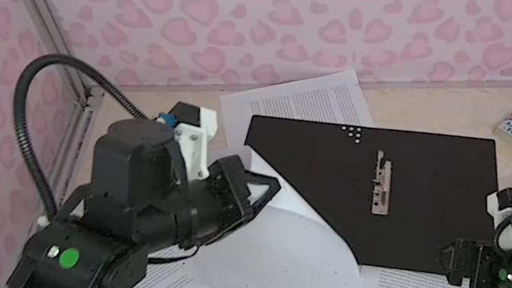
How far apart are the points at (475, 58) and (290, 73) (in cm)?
39.6
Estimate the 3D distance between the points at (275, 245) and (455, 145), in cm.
50.4
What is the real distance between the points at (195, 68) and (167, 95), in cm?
8.3
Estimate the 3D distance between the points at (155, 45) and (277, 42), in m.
0.25
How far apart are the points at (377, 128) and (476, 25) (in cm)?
28.9
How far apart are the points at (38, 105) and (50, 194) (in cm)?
70.8
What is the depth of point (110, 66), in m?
1.23
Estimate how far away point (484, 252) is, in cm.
78.9
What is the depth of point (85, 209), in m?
0.49
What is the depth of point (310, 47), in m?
1.20
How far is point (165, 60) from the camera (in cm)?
121.7
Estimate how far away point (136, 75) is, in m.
1.25
